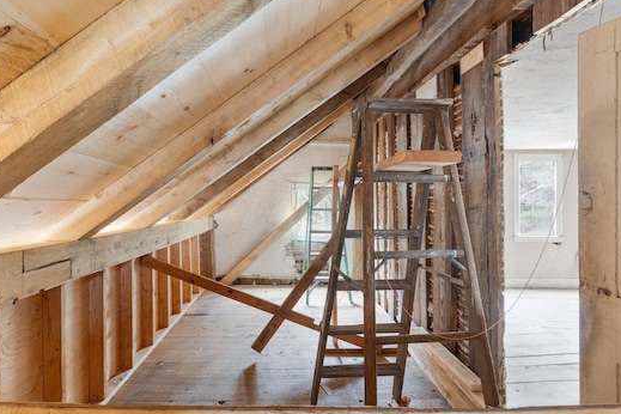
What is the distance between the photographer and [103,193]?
143 centimetres

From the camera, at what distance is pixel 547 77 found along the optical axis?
2.77 meters

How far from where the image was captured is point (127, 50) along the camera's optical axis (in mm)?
636

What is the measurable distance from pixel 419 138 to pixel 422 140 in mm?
854

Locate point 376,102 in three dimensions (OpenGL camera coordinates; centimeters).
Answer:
(30, 49, -171)

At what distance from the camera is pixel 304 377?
242 centimetres

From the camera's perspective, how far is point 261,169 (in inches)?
166

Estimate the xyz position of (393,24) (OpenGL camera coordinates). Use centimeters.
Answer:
(44, 98, -197)

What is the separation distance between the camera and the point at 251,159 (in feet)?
10.2

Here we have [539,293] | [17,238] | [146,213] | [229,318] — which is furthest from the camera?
[539,293]

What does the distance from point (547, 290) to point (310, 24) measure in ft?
18.1

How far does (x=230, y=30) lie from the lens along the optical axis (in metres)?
0.74

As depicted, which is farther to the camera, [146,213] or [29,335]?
[146,213]

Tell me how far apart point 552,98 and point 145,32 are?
368 cm

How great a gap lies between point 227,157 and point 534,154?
16.7ft

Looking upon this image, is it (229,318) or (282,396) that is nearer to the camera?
(282,396)

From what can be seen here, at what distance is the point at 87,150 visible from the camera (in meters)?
1.05

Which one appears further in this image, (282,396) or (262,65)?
(282,396)

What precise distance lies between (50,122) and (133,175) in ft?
2.67

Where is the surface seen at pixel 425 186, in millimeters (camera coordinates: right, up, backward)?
(610, 110, -1940)

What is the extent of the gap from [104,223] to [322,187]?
3397mm

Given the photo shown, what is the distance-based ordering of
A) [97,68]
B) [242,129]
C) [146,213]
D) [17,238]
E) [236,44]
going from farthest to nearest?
[146,213] → [242,129] → [17,238] → [236,44] → [97,68]

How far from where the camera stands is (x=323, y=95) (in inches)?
85.1
